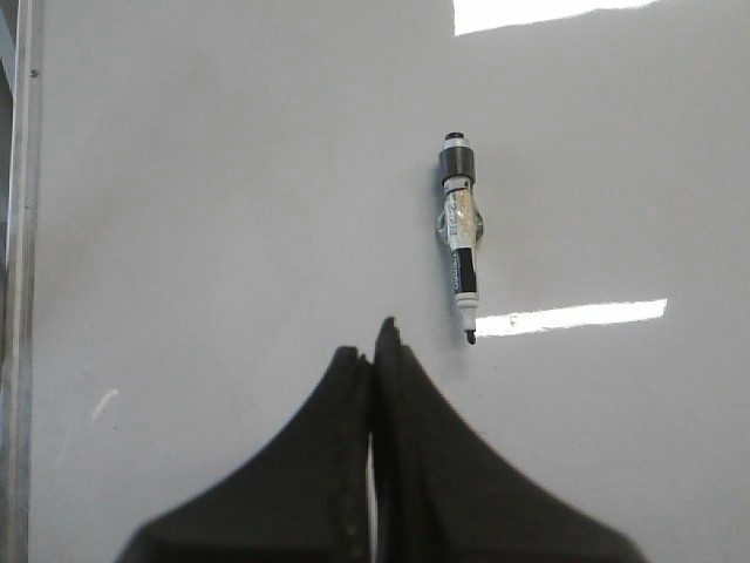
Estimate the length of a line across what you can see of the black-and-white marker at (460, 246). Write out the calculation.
Physical span ~ 11.6 cm
Edge pixels: (460, 133), (460, 313)
Apparent span = 313 - 133 = 180 px
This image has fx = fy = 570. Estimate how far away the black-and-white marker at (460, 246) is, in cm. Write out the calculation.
Depth = focal length * physical span / apparent span = 570 * 11.6 / 180 = 36.7 cm
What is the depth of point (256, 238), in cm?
39.6
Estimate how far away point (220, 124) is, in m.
0.42
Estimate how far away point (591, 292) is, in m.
0.37
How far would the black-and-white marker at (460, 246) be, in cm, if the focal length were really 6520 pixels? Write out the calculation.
Depth = focal length * physical span / apparent span = 6520 * 11.6 / 180 = 420.2 cm
